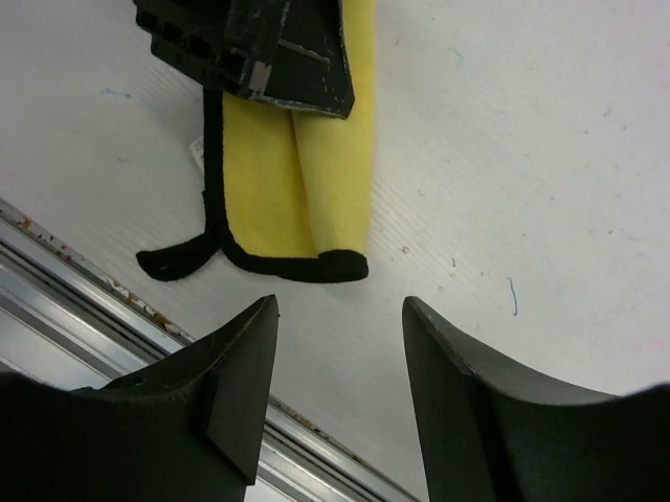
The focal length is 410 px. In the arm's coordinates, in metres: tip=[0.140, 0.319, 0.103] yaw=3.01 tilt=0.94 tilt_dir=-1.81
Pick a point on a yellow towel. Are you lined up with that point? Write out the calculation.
Yellow towel: at (287, 201)
Where the gripper would land, going straight down: (319, 297)
Gap right in the image ≈ -0.019 m
Gap up in the image ≈ 0.053 m
Image right, in the arm's axes = (cos(yaw), sin(yaw)) = (cos(3.01), sin(3.01)) = (-0.991, 0.131)
Image up, in the arm's axes = (-sin(yaw), cos(yaw)) = (-0.131, -0.991)
Move = gap right × image right + gap up × image up = -0.019 × (-0.991, 0.131) + 0.053 × (-0.131, -0.991) = (0.012, -0.055) m
Target = tip + move = (0.140, 0.319) + (0.012, -0.055) = (0.152, 0.264) m
Length of the move = √(0.012² + (-0.055)²) = 0.056 m
Lined up (within 0.02 m)? 0.056 ≥ 0.02, so no
